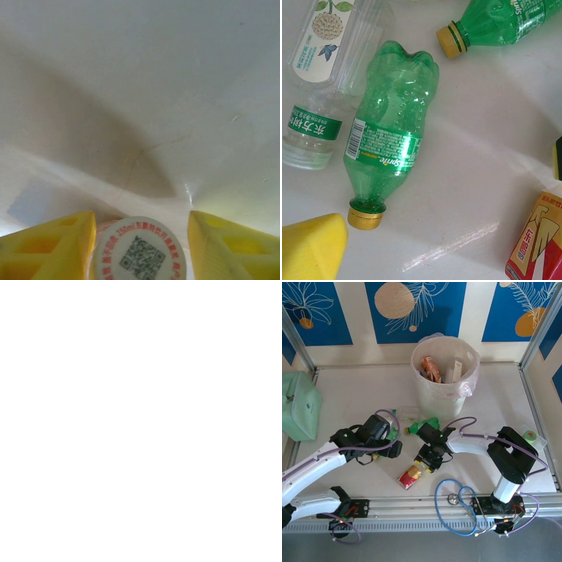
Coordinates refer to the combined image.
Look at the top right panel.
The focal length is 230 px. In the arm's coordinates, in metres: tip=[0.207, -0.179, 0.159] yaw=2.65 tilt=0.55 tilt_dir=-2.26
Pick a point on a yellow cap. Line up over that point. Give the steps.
Yellow cap: pixel (365, 219)
Spot straight below the gripper: (436, 186)
Gap right in the image ≈ -0.062 m
Gap up in the image ≈ -0.023 m
Image right, in the arm's axes = (cos(yaw), sin(yaw)) = (cos(2.65), sin(2.65)) = (-0.882, 0.472)
Image up, in the arm's axes = (-sin(yaw), cos(yaw)) = (-0.472, -0.882)
Move = gap right × image right + gap up × image up = -0.062 × (-0.882, 0.472) + (-0.023) × (-0.472, -0.882) = (0.066, -0.009) m
Target = tip + move = (0.207, -0.179) + (0.066, -0.009) = (0.273, -0.188) m
Length of the move = √(0.066² + (-0.009)²) = 0.067 m
Lined up before the move (within 0.02 m)? 0.067 ≥ 0.02, so no
